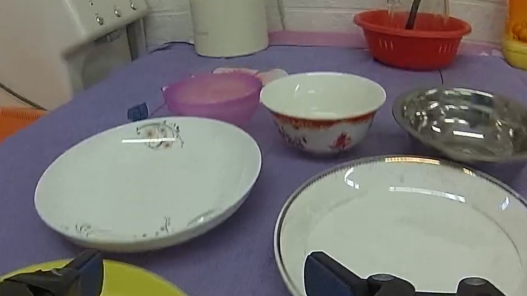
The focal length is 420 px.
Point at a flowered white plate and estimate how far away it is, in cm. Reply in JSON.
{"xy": [151, 181], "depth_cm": 34.9}
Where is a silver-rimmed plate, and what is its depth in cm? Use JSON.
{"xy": [420, 232], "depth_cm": 24.4}
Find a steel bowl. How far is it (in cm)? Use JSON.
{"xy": [470, 124], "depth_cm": 32.2}
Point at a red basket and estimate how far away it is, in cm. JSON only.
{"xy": [412, 37], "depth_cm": 49.2}
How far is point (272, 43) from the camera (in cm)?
71.3
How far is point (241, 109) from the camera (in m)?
0.381
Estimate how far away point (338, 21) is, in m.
0.702
